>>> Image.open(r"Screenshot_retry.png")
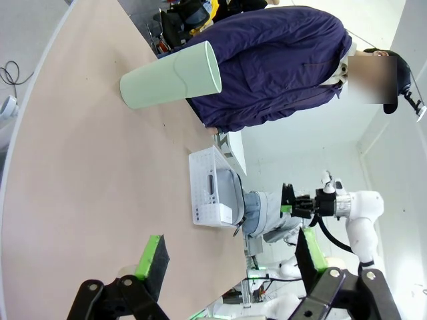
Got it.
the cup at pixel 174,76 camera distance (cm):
35
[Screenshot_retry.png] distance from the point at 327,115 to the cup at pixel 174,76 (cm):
308
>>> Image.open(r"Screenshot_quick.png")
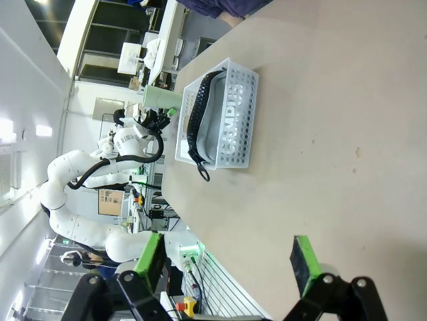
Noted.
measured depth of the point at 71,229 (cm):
77
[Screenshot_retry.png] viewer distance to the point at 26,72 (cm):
88
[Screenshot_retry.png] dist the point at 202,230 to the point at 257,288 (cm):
170
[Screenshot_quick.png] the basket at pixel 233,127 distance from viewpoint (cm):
44
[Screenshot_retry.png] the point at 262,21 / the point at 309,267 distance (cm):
71
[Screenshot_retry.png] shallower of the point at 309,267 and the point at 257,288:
point at 309,267
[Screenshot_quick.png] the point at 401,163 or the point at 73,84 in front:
point at 401,163
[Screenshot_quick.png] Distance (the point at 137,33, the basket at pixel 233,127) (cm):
550
